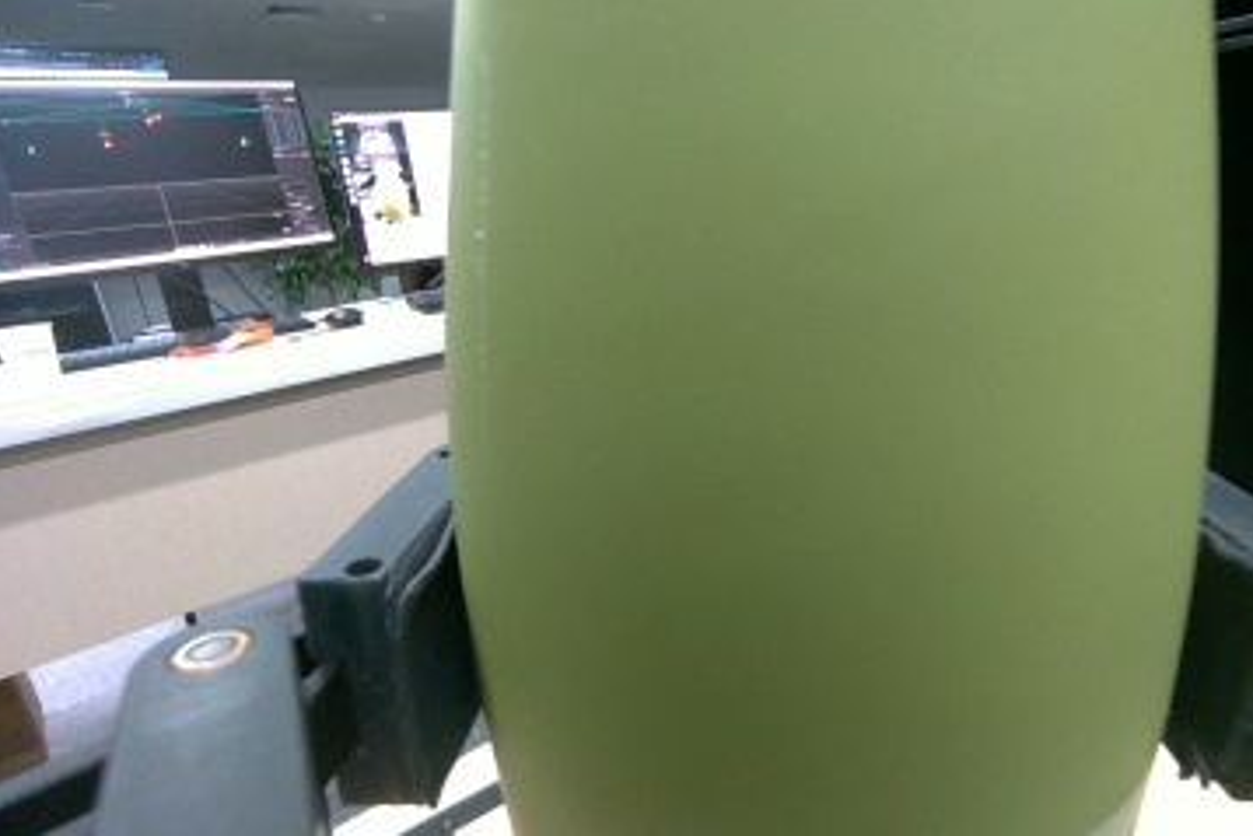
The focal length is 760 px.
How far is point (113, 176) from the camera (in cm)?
142.1
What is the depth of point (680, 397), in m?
0.053
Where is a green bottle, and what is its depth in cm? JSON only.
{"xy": [831, 327], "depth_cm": 5.1}
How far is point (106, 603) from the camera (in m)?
1.233
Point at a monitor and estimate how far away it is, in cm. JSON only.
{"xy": [393, 145], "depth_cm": 168.0}
